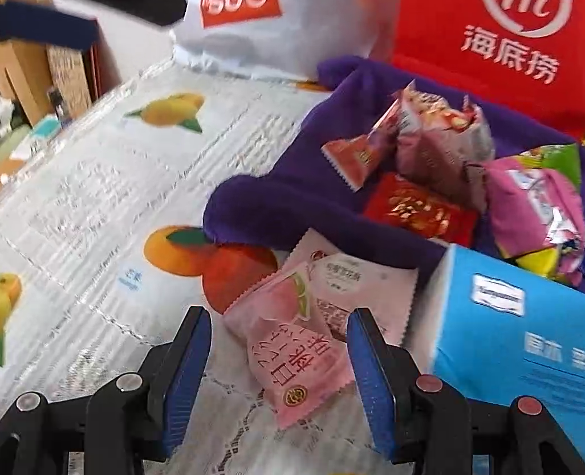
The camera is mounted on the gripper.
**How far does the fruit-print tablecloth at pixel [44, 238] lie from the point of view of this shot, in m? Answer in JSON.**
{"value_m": 0.212}

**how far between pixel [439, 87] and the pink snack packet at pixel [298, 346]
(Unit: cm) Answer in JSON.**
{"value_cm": 27.6}

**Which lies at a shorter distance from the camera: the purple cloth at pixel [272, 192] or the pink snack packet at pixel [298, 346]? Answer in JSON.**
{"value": "pink snack packet"}

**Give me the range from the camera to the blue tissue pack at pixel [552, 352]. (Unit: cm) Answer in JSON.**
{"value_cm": 11.0}

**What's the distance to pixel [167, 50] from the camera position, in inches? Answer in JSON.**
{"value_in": 20.8}

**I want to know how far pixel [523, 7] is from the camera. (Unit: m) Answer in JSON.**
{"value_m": 0.204}

